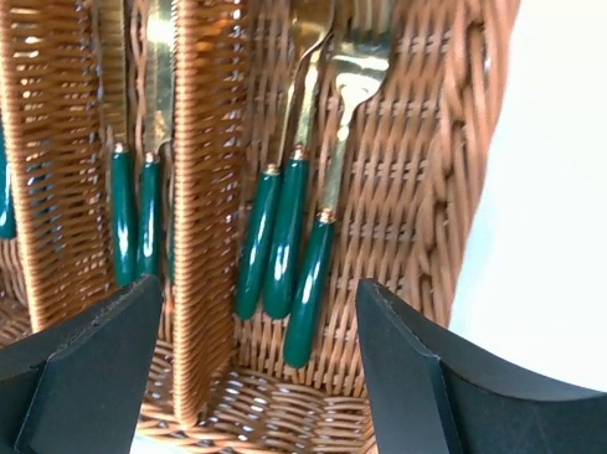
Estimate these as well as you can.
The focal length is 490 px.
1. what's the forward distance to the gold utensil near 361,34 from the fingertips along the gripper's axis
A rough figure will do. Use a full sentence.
Counting only the direction the gripper points, the gold utensil near 361,34 is ahead of the jaw tips by 10 centimetres.
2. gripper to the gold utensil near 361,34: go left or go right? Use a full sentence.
Aligning the TCP with the gold utensil near 361,34 requires a shift to the right.
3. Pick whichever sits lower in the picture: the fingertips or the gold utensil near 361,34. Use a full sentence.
In the picture, the fingertips appear lower than the gold utensil near 361,34.
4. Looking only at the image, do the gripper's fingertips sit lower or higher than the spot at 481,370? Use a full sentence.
In the image, the gripper's fingertips appear higher than the spot at 481,370.
